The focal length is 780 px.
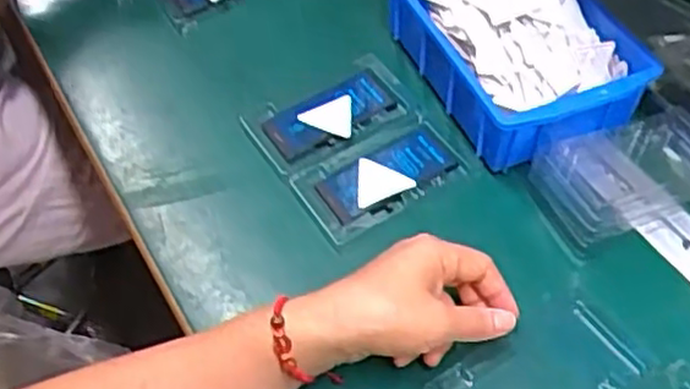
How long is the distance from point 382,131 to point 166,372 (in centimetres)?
25.1

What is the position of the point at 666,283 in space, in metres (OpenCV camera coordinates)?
(0.217, 0.060, 0.528)

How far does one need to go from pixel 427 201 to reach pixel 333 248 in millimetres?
81

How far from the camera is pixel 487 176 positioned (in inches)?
22.87

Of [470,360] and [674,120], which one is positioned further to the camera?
[674,120]

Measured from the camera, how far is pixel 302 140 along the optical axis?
2.009 ft

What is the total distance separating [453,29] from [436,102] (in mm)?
57

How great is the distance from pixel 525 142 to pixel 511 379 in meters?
0.17

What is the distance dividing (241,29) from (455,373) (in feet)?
1.21

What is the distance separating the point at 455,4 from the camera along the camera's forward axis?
610mm

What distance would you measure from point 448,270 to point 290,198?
15.7 centimetres

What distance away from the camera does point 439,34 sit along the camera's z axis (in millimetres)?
586

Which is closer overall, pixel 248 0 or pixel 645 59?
pixel 645 59

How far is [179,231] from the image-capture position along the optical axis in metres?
0.57

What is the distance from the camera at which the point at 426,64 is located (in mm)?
617

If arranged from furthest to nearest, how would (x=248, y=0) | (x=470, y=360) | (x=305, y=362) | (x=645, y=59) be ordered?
(x=248, y=0)
(x=645, y=59)
(x=470, y=360)
(x=305, y=362)

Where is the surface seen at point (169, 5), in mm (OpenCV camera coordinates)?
(-162, -174, 717)

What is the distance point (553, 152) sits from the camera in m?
0.55

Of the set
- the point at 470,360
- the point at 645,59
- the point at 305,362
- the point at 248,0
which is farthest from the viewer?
the point at 248,0

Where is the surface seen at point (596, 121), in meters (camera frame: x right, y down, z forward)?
(0.178, -0.052, 0.552)

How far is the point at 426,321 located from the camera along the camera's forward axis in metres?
0.44

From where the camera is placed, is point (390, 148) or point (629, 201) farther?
point (390, 148)

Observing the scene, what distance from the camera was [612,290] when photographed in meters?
0.53
